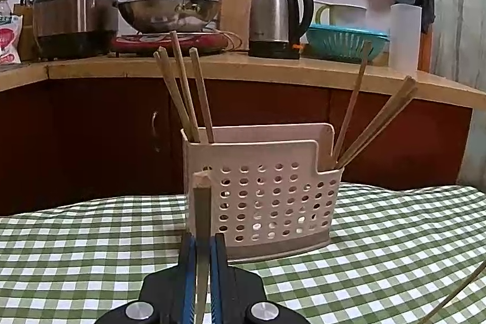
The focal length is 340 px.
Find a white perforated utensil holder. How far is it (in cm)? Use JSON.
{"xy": [272, 200], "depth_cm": 36.5}
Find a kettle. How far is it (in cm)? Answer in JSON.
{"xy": [275, 25], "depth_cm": 86.4}
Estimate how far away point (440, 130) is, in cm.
65.7
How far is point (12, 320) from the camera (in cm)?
27.4
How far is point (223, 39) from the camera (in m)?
1.037
